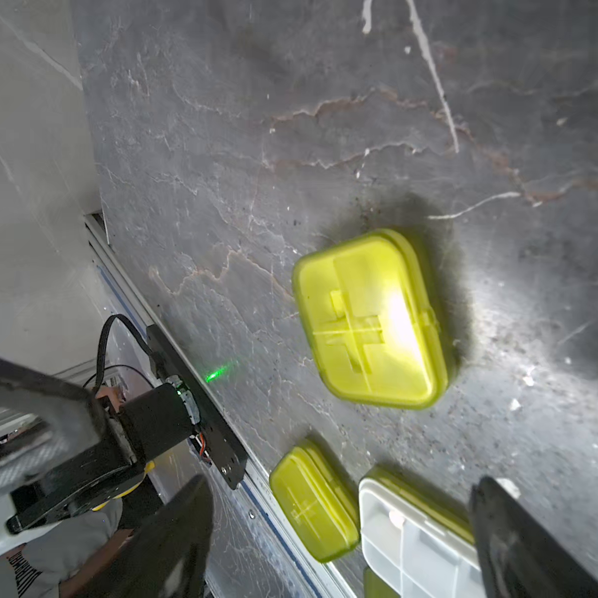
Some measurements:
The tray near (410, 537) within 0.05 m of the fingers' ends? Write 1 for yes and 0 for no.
0
